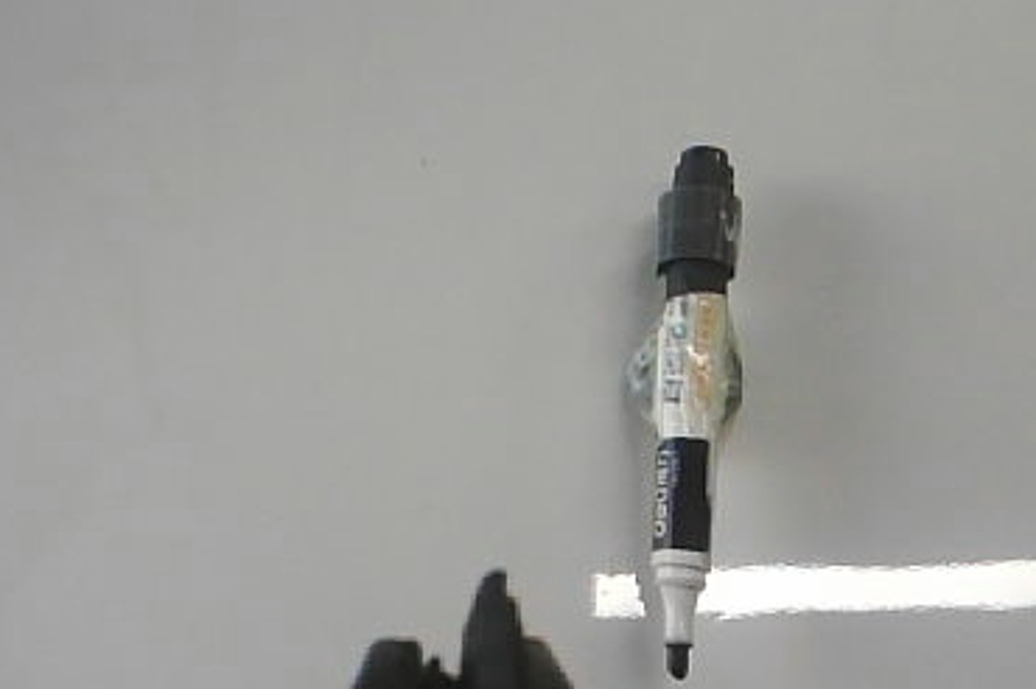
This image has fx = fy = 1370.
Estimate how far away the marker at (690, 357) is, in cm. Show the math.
Real span ≈ 12.5 cm
Opposite edges: (690, 149), (690, 651)
Span in the image = 651 - 149 = 502 px
Depth = focal length × real span / span in the image = 1370 × 12.5 / 502 = 34.1 cm
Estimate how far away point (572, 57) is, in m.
0.387
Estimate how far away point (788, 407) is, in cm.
36.6
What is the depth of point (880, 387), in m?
0.366
